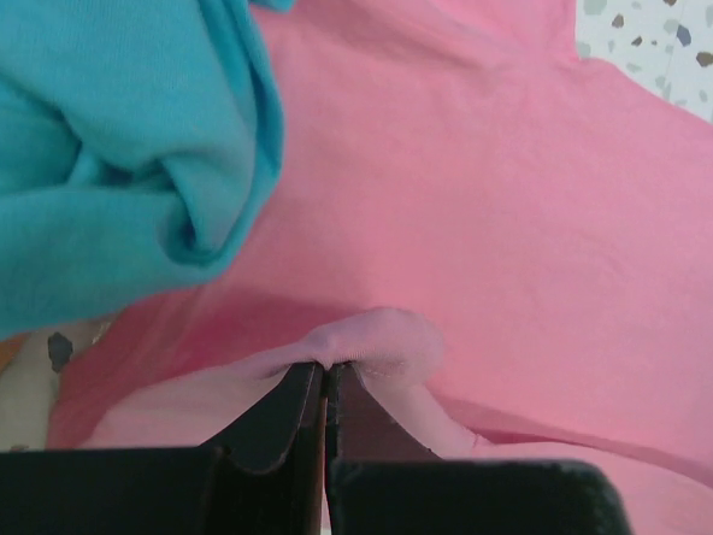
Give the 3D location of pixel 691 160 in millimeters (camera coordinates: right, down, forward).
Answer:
(253, -80, 353)

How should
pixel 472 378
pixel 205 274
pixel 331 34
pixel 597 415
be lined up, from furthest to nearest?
1. pixel 597 415
2. pixel 472 378
3. pixel 331 34
4. pixel 205 274

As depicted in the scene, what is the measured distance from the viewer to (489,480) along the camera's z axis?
32 mm

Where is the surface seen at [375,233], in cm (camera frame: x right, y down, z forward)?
(1.2, -2.1, 29.4)

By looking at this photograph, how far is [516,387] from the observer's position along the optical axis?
31.8cm

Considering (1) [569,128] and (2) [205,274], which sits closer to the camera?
(2) [205,274]

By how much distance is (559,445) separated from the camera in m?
0.327

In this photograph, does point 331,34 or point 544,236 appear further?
point 544,236

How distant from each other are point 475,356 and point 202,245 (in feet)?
0.749

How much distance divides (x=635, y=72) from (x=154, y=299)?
361 mm

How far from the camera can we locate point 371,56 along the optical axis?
29.2cm

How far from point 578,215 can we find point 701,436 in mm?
203

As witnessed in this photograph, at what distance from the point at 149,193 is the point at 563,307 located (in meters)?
0.293

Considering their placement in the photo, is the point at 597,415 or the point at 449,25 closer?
the point at 449,25

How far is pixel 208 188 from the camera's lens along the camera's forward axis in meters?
0.119

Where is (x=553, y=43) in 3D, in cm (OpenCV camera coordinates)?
(13.5, -15.3, 32.3)

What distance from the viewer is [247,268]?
275mm

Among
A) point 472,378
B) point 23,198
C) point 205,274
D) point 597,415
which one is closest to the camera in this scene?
point 23,198

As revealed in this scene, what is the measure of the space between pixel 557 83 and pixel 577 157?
0.171 ft

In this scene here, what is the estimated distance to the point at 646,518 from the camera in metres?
0.342

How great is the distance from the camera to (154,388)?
0.253 m

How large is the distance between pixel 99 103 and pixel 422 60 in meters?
0.245

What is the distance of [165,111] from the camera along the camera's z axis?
0.103 m
